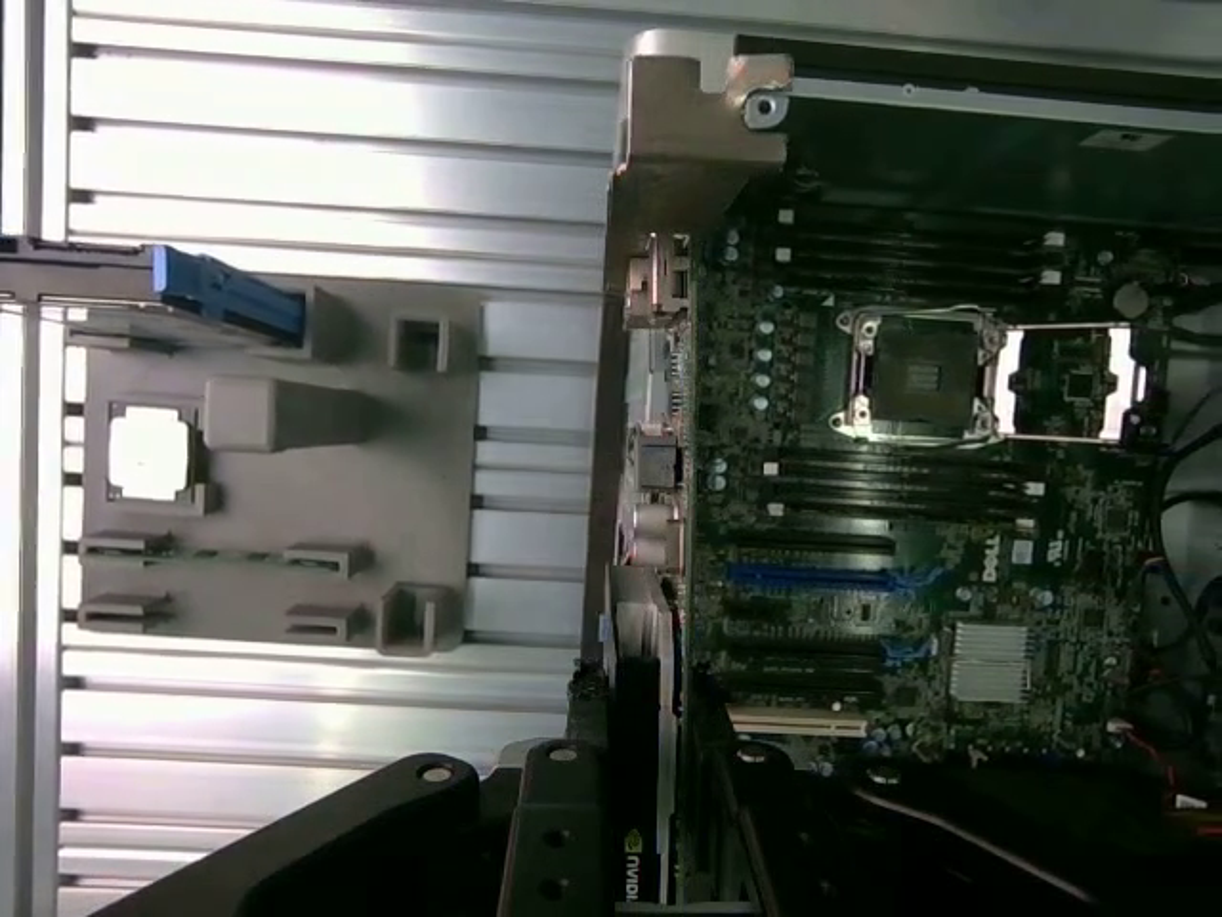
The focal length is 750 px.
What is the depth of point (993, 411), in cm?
41.3
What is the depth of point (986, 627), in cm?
42.1
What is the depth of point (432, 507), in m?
0.430
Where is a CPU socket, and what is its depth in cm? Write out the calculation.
Pixel: (923, 367)
Edges: (851, 370), (996, 378)
Span in the image = sqrt((996 - 851)**2 + (378 - 370)**2) = 145 px
True span ~ 8.0 cm
Distance from the camera = focal length * true span / span in the image = 750 * 8.0 / 145 = 41.4 cm
